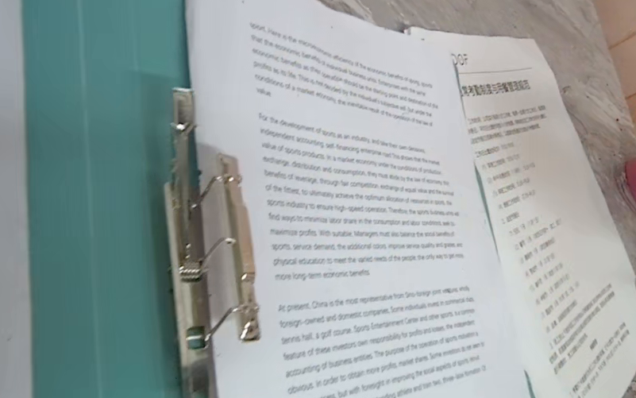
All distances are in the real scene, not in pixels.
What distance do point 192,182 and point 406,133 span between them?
151 mm

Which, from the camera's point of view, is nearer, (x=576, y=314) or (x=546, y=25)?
(x=576, y=314)

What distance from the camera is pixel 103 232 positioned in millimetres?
204

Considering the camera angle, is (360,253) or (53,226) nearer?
(53,226)

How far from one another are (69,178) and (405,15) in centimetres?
25.5

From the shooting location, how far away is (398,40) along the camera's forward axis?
348 mm

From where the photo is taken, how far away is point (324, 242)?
262mm

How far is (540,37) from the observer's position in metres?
0.520

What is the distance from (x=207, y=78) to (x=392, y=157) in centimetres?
11.9

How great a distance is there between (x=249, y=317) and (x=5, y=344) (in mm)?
75

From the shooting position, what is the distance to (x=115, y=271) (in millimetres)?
202

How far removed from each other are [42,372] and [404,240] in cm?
18.1

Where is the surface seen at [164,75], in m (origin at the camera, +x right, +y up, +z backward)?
(-0.064, 0.049, -0.239)

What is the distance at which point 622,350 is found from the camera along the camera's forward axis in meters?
0.429

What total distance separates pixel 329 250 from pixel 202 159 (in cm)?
7.3

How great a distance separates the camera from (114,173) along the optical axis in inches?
8.39

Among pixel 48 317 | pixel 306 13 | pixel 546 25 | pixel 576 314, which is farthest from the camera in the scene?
pixel 546 25

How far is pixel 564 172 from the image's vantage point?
45.8 centimetres

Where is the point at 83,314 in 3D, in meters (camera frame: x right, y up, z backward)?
(-0.078, -0.036, -0.192)

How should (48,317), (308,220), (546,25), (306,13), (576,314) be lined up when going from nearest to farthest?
1. (48,317)
2. (308,220)
3. (306,13)
4. (576,314)
5. (546,25)

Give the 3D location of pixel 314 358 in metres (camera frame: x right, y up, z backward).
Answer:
(0.000, -0.066, -0.237)

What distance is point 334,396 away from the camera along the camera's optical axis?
238 millimetres
